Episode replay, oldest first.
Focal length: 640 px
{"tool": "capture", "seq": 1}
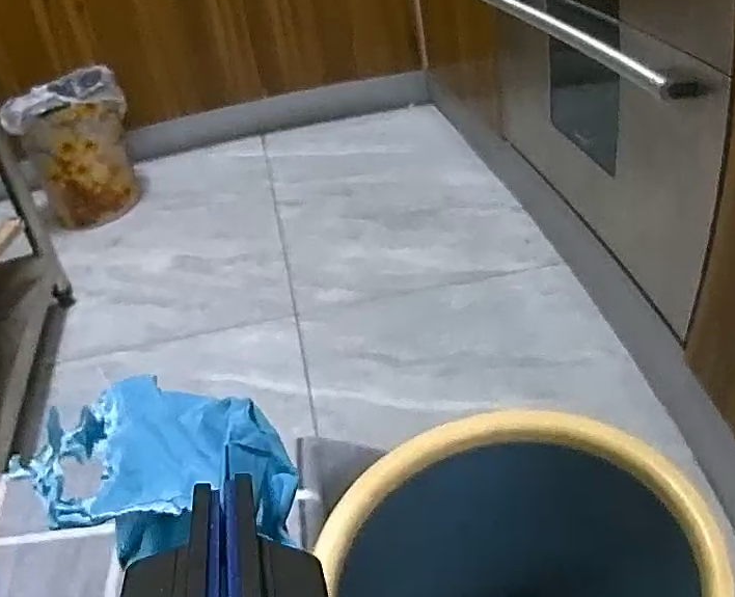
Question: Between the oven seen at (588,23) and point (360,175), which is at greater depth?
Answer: Probably point (360,175).

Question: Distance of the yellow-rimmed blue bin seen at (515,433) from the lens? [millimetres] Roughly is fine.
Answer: About 427 mm from the camera.

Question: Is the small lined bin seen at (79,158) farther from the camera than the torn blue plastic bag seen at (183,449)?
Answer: Yes

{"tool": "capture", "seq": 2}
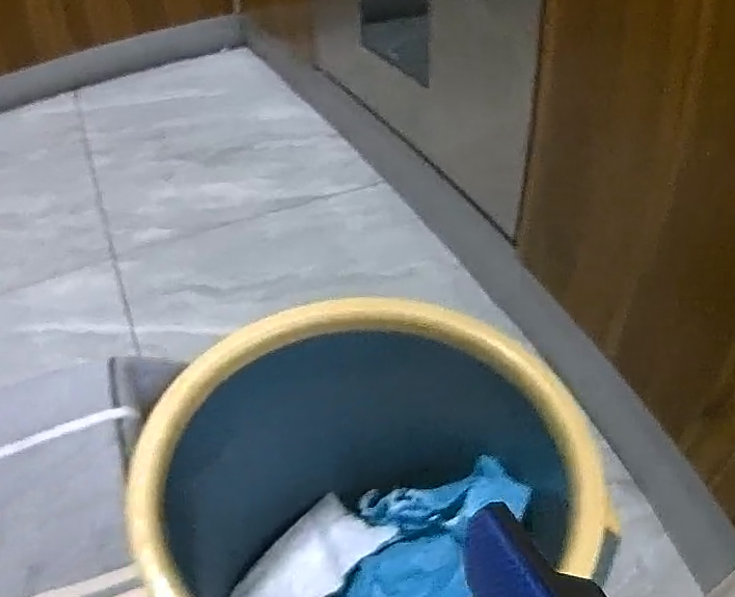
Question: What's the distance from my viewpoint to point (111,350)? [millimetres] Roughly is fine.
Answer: About 752 mm.

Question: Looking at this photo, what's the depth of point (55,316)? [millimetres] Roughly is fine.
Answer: Point (55,316) sits about 798 mm away.

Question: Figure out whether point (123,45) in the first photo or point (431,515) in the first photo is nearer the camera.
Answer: Point (431,515) in the first photo is closer.

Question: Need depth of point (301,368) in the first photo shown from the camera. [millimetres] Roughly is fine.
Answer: Maybe 885 mm.

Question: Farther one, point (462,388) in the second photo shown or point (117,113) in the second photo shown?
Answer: Point (117,113) in the second photo shown is the more distant one.

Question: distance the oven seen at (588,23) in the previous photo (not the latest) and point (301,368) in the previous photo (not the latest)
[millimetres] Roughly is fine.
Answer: Around 606 mm.

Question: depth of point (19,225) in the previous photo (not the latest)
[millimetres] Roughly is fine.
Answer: Its depth is about 871 mm.

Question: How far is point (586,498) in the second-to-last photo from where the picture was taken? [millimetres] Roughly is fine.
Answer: Looks like 430 mm.

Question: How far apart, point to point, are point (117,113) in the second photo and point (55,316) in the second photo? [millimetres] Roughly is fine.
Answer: ~649 mm

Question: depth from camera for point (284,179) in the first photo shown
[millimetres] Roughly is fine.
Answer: Approximately 1362 mm.

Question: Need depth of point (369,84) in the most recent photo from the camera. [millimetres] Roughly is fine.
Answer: Close to 950 mm.

